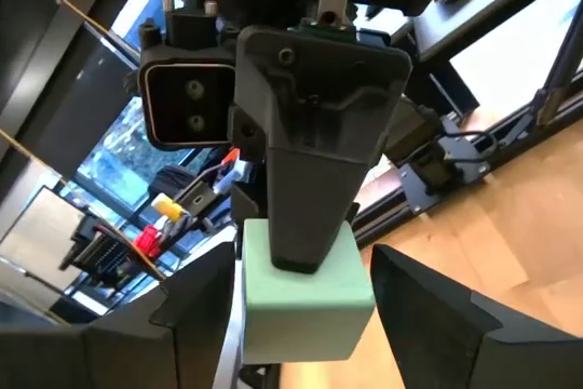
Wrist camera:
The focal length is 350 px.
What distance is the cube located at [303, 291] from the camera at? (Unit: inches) 3.7
